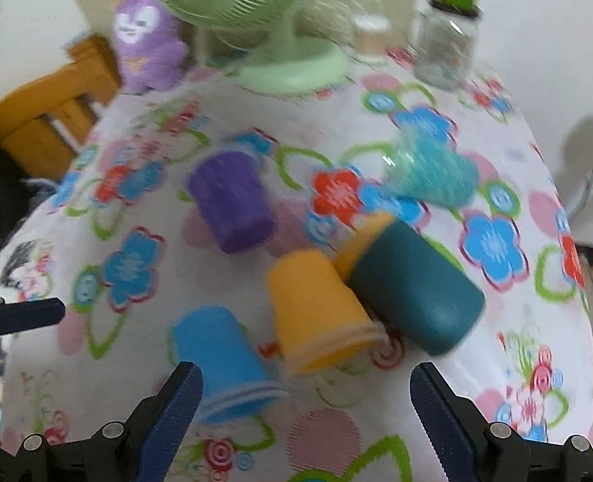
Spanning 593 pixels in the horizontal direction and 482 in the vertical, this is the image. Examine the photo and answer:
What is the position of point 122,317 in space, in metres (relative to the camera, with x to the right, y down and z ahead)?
(-0.178, 0.072, 0.271)

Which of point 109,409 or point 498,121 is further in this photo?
point 498,121

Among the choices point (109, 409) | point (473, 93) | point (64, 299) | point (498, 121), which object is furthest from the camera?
point (473, 93)

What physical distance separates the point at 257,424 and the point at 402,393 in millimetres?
119

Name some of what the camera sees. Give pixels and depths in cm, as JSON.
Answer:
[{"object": "table", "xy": [383, 417], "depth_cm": 20.3}]

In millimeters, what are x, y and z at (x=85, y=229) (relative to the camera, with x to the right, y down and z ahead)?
(-276, -25, 337)

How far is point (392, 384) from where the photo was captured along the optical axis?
0.706ft

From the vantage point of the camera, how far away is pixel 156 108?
43.9 centimetres

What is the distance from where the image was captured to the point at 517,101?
1.597 ft

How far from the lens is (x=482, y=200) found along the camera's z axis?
0.944ft

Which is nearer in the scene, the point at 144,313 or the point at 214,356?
the point at 214,356

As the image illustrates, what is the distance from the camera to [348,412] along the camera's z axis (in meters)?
0.209

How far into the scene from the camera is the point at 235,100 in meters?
0.412

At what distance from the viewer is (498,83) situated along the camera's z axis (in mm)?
400

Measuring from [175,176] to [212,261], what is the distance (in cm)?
13.5

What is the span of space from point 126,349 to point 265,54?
0.444 m

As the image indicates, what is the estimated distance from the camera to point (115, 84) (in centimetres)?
50.2

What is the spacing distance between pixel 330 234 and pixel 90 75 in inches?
23.63
